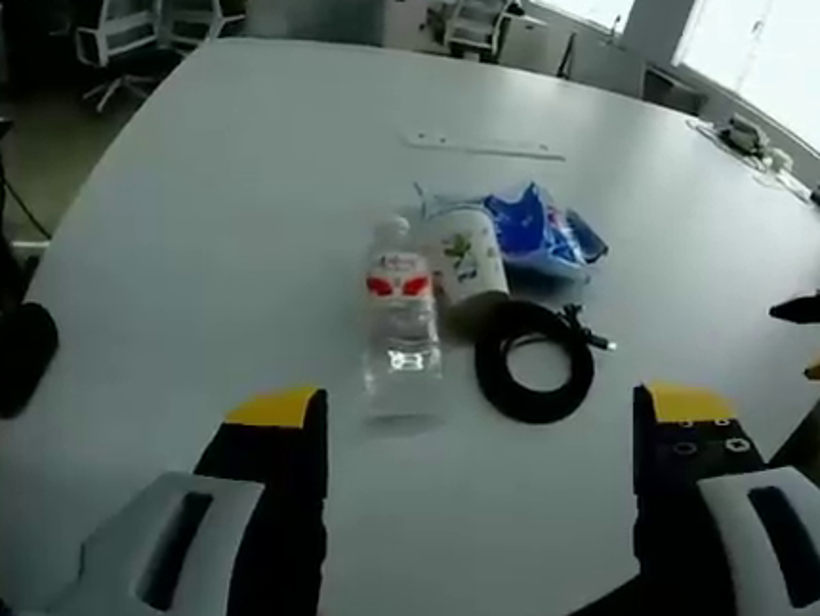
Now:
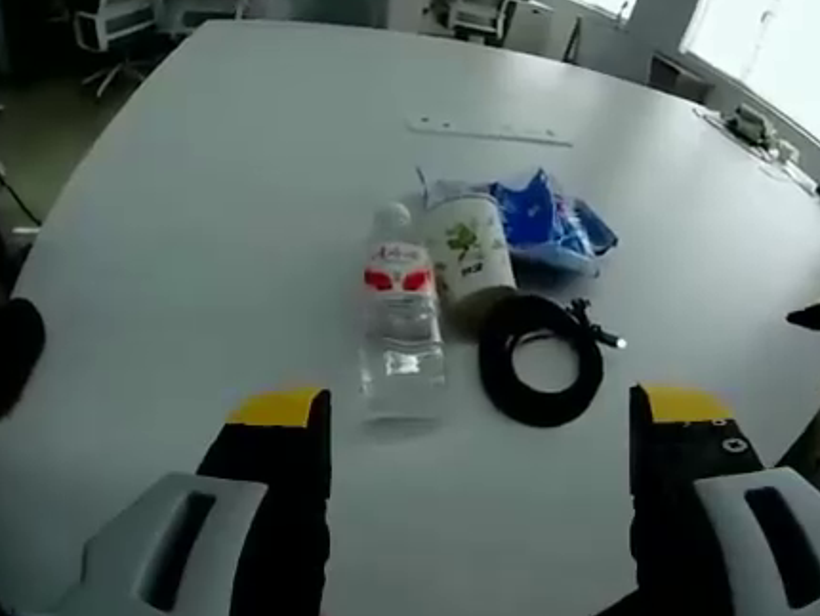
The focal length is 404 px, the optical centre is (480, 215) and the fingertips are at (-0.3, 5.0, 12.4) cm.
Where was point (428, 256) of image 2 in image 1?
[425, 264]
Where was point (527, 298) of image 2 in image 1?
[520, 303]
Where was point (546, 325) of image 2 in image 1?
[539, 329]
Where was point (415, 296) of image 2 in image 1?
[414, 301]
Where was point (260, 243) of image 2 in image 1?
[264, 254]
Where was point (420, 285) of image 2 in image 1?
[419, 290]
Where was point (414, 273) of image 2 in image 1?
[413, 279]
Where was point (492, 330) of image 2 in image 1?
[487, 334]
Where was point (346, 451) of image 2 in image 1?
[344, 450]
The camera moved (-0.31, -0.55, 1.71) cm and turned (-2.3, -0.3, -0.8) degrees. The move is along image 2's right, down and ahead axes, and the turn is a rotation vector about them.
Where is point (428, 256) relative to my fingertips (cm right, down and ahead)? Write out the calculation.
Match in image 1: (425, 264)
Lens distortion: small
With the camera's turn undone = (425, 264) rotated by (2.3, 0.3, 0.8) degrees = (427, 247)
Parallax in y = 247 - 256 = -9 px, too small to triangulate
Depth ~ 29.3 cm
Right of the camera = (x - centre x) * depth / focal length = (428 - 480) * 29.3 / 404 = -3.8 cm
Down from the camera = (y - centre y) * depth / focal length = (256 - 215) * 29.3 / 404 = 3.0 cm
From the fingertips = (right, down, depth) - fingertips = (-3.8, 3.0, 29.3) - (-0.3, 5.0, 12.4) = (-3.5, -2.0, 16.9) cm
If I closed now, would that point be between the fingertips? no
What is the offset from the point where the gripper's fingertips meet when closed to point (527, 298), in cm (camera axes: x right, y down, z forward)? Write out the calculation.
Match in image 1: (520, 303)
Lens distortion: small
With the camera's turn undone = (520, 303) rotated by (2.3, 0.3, 0.8) degrees = (521, 287)
Parallax in y = 287 - 298 = -11 px
Pixels from centre = 287 - 215 = 72 px
Depth = (focal length * move down - pixels from centre * move ahead) / parallax = (404 * (-0.55) - 72 * 1.71) / (-11) = (-222.2 - 123.12) / (-11) = -345.32 / (-11) = 31.4 cm
Right of the camera ~ 3.7 cm
Down from the camera ~ 6.6 cm
From the fingertips = (right, down, depth) - fingertips = (3.7, 6.6, 31.4) - (-0.3, 5.0, 12.4) = (4.0, 1.6, 19.0) cm
If I closed now, would that point be between the fingertips? no
